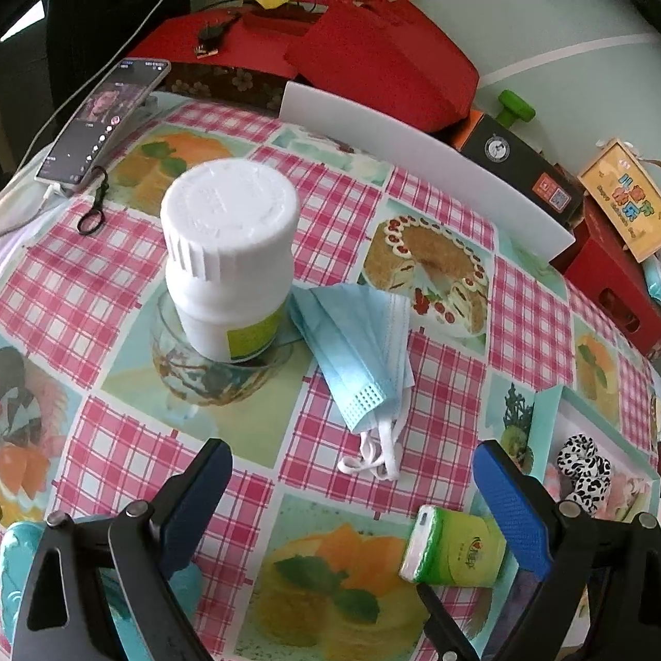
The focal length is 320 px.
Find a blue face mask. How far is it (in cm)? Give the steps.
Pixel: (355, 328)
Opposite edges: (348, 284), (358, 471)
Apparent size = sqrt((358 - 348)**2 + (471 - 284)**2) = 187 px
Physical size ~ 11.0 cm
Depth = focal length * physical size / apparent size = 320 * 11.0 / 187 = 18.8 cm
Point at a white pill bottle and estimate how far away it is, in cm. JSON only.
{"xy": [229, 214], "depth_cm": 9.1}
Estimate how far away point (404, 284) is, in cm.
23.2
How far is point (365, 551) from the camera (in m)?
0.157
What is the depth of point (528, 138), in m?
0.445
